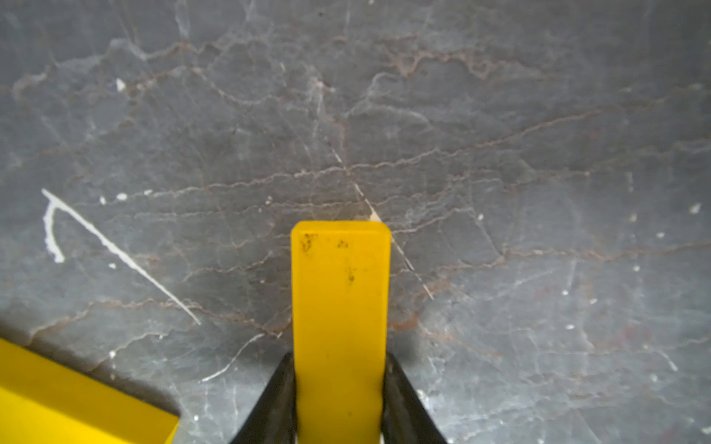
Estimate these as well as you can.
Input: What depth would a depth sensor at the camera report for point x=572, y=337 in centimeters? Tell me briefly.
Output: In this image, the depth of point x=572, y=337 is roughly 9.2 centimeters.
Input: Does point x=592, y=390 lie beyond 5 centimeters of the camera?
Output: yes
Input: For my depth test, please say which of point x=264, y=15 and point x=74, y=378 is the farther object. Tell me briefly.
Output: Seen from the camera, of point x=264, y=15 and point x=74, y=378 the further one is point x=74, y=378.
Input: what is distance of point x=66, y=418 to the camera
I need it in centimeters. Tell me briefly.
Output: The camera sees point x=66, y=418 at a depth of 8.7 centimeters.
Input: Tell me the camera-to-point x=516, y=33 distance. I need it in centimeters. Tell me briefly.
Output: Looking through the camera, point x=516, y=33 is about 7.5 centimeters away.
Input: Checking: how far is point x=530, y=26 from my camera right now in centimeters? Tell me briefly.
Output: Point x=530, y=26 has a depth from the camera of 7.4 centimeters.
